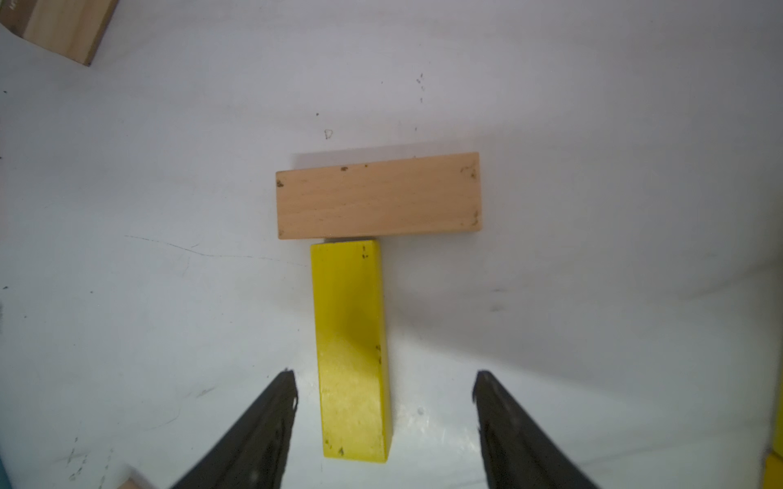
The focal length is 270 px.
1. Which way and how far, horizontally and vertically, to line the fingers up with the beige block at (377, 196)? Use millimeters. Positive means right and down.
(-3, -50)
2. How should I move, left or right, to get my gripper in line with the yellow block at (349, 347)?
left
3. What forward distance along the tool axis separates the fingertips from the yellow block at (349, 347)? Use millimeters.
24
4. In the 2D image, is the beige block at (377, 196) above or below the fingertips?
above
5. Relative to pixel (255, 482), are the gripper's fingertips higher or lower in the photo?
higher
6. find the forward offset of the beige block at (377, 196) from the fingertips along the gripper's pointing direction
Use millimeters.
48
